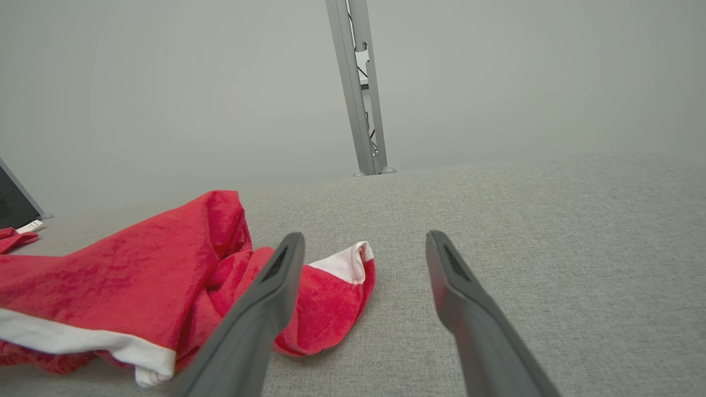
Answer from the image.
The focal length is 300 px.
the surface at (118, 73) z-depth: 0.66 meters
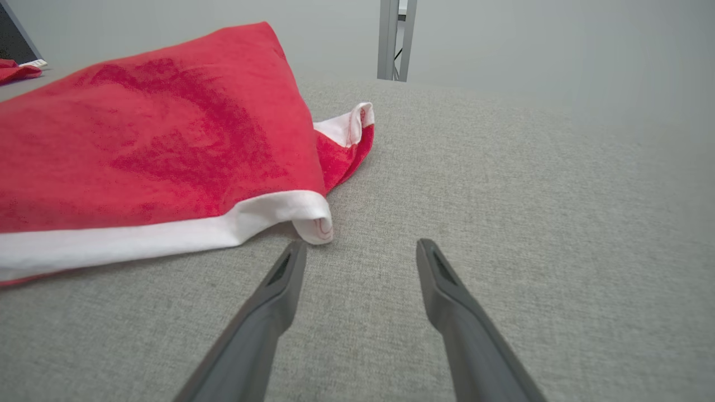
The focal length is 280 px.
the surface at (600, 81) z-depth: 0.52 meters
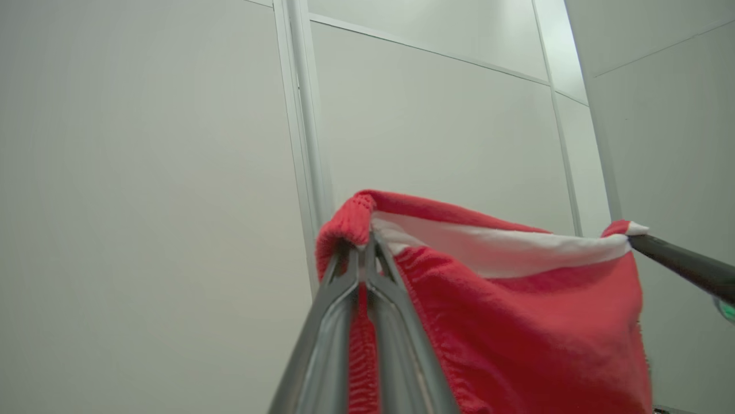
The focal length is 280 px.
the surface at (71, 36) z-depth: 0.35 meters
